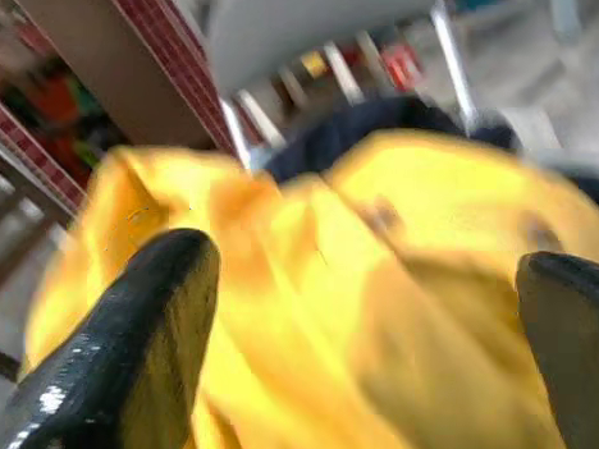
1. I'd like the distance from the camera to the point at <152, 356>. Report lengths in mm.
About 69 millimeters.
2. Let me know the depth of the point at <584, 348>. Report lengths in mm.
About 77 millimeters.
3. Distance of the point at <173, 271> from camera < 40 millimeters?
No.
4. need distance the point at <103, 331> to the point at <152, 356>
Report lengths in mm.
About 7 millimeters.
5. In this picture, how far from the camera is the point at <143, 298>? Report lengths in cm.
About 7.4 centimeters.
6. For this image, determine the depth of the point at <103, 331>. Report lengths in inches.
About 2.6 inches.
